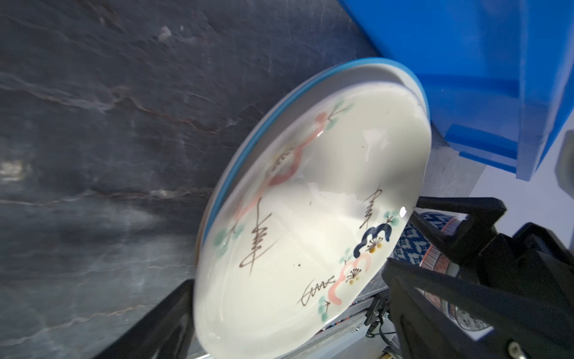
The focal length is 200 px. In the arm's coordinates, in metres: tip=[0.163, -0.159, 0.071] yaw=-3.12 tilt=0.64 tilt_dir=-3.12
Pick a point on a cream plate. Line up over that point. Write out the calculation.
Cream plate: pixel (303, 232)
Spot straight below the gripper: (257, 251)
Gap right in the image ≈ 0.036 m
Gap up in the image ≈ -0.008 m (measured parallel to the ground, though from here the point appears above the landing spot)
Image right, in the arm's axes = (cos(yaw), sin(yaw)) = (cos(-3.12), sin(-3.12)) = (-1.000, -0.022)
Image up, in the arm's axes = (-sin(yaw), cos(yaw)) = (0.022, -1.000)
Move = gap right · image right + gap up · image up = 0.036 · (-1.000, -0.022) + (-0.008) · (0.022, -1.000) = (-0.036, 0.007) m
Goal = tip + move = (0.163, -0.159) + (-0.036, 0.007) = (0.127, -0.152) m
Length of the move = √((-0.036)² + 0.007²) = 0.037 m
Lined up before moving (within 0.02 m)? 0.037 ≥ 0.02, so no
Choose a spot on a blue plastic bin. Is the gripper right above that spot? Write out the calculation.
Blue plastic bin: pixel (487, 53)
Spot straight below the gripper: (257, 251)
Gap right in the image ≈ 0.122 m
Gap up in the image ≈ 0.094 m
Image right, in the arm's axes = (cos(yaw), sin(yaw)) = (cos(-3.12), sin(-3.12)) = (-1.000, -0.022)
Image up, in the arm's axes = (-sin(yaw), cos(yaw)) = (0.022, -1.000)
Move = gap right · image right + gap up · image up = 0.122 · (-1.000, -0.022) + 0.094 · (0.022, -1.000) = (-0.120, -0.097) m
Goal = tip + move = (0.163, -0.159) + (-0.120, -0.097) = (0.043, -0.256) m
Length of the move = √((-0.120)² + (-0.097)²) = 0.154 m
Lined up (within 0.02 m)? 0.154 ≥ 0.02, so no
